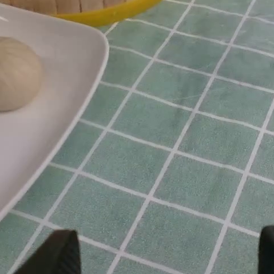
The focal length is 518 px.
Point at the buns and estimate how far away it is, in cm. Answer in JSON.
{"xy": [0, 73], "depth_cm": 32.3}
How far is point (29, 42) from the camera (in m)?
0.393
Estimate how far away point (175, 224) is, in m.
0.293
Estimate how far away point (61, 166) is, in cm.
32.2
